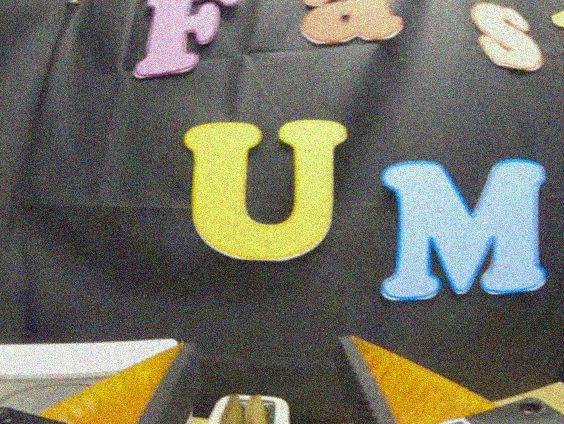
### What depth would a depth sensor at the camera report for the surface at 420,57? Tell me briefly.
0.701 metres from the camera.

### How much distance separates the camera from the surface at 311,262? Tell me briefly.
Roughly 0.710 metres from the viewpoint.

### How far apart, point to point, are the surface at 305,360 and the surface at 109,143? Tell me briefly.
0.749 metres

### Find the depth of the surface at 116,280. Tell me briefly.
Approximately 0.752 metres.

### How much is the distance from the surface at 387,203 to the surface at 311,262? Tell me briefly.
Around 0.208 metres, point to point.

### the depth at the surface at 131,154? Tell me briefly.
Somewhere near 0.773 metres.

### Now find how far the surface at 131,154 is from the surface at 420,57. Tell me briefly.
Looks like 0.744 metres.

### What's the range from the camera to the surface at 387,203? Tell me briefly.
The depth is 0.692 metres.

